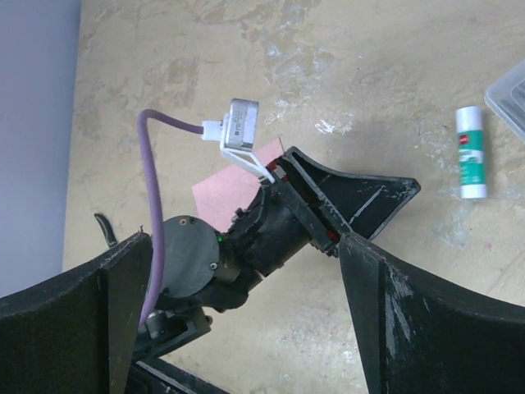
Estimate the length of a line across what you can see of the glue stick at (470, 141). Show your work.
Real size ≈ 8.1 cm
Edge pixels: (468, 107), (474, 198)
Size in the image = √((474 − 468)² + (198 − 107)²) = 91 px
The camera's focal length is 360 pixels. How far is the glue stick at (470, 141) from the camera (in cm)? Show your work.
Distance = focal length × real size / size in the image = 360 × 8.1 / 91 = 32.0 cm
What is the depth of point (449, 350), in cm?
6.5
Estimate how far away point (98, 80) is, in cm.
73.1
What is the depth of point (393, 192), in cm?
30.2
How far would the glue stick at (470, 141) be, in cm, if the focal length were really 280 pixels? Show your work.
Distance = focal length × real size / size in the image = 280 × 8.1 / 91 = 24.9 cm
